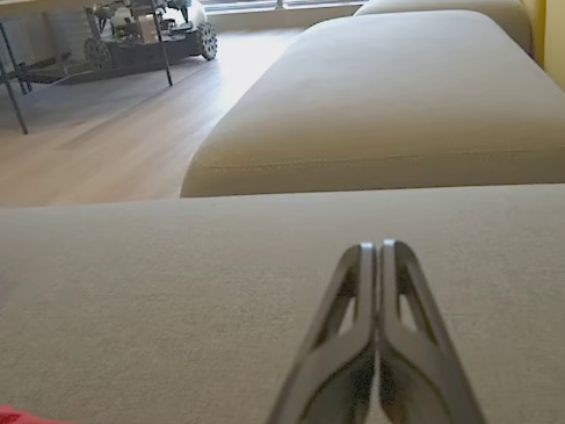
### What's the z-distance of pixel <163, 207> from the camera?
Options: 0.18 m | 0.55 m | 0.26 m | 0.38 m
0.55 m

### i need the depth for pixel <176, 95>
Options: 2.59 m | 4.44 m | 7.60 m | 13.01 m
2.59 m

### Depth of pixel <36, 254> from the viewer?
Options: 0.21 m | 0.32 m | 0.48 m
0.48 m

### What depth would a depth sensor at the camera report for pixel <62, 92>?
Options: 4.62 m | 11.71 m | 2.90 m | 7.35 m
2.90 m

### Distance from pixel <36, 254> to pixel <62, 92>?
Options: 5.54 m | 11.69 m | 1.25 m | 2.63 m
2.63 m

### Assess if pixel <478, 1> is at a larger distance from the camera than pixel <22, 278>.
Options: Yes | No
Yes

